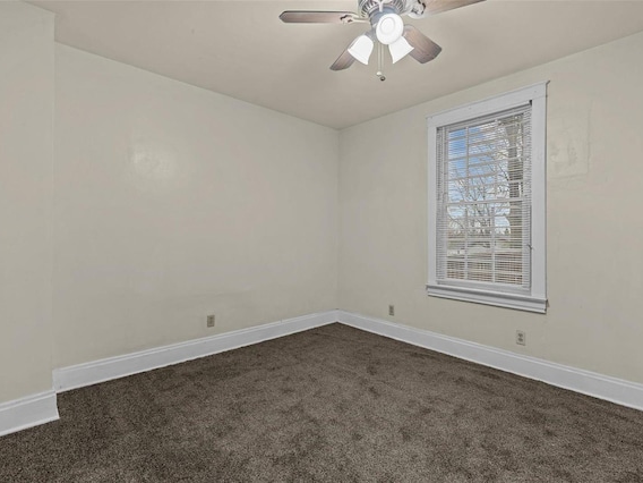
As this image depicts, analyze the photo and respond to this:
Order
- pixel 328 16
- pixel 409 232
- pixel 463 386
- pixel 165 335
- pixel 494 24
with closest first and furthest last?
pixel 328 16, pixel 494 24, pixel 463 386, pixel 165 335, pixel 409 232

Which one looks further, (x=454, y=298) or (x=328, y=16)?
(x=454, y=298)

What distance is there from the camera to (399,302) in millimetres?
3898

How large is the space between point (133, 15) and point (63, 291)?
6.59ft

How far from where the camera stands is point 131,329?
9.78 feet

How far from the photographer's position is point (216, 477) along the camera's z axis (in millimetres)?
1687

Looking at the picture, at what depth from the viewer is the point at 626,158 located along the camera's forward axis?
7.81 feet

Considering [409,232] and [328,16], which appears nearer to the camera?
[328,16]

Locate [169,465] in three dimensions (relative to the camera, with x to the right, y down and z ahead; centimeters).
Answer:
(-77, 114, 178)

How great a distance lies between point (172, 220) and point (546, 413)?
130 inches

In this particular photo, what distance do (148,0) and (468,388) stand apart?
340 centimetres

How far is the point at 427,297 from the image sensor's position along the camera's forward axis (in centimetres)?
362

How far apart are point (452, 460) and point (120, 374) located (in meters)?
2.57

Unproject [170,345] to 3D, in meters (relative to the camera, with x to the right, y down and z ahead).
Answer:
(-1.38, 0.95, 3.20)

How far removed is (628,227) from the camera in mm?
2382

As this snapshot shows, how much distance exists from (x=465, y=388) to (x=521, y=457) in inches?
32.3

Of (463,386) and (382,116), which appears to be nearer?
(463,386)

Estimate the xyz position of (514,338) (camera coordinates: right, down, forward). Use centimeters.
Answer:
(169, 85, 296)

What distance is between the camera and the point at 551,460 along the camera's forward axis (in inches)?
70.2

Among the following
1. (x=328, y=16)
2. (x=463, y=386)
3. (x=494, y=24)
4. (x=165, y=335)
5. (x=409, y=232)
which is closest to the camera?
(x=328, y=16)

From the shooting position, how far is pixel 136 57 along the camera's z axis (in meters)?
2.79

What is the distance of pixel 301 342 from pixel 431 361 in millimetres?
1368

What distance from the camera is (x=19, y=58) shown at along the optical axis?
7.01 feet
